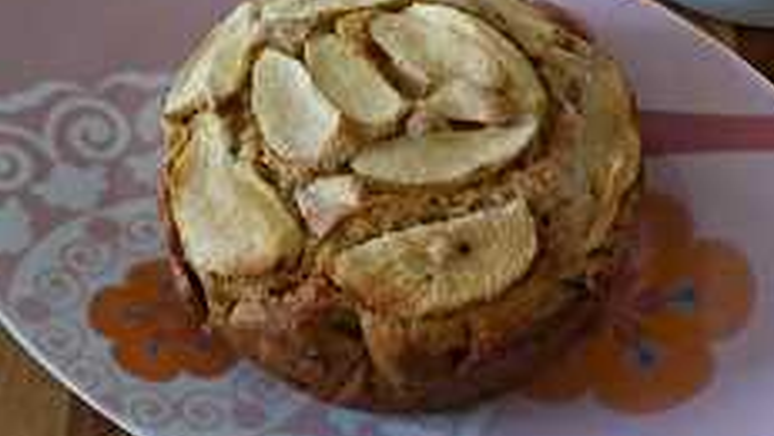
Operator: What's the distance from my viewpoint to the apple cake at pixel (397, 182)? Roughly is fine.
Robot: Roughly 600 mm
